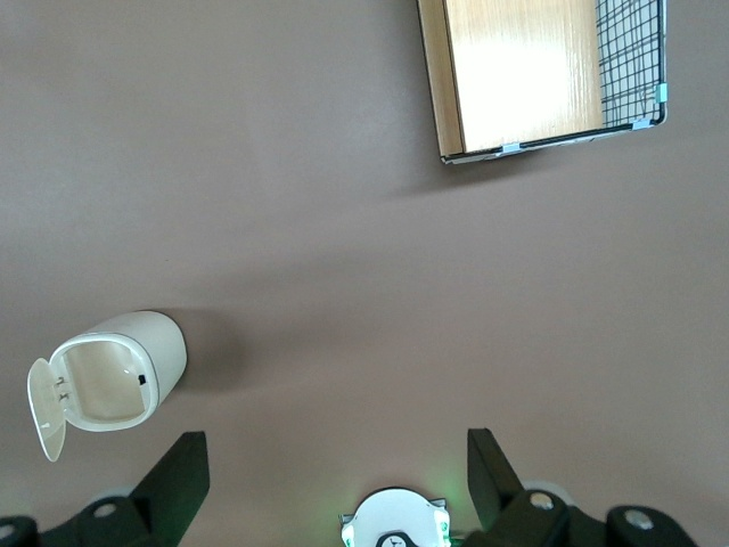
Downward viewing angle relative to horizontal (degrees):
77
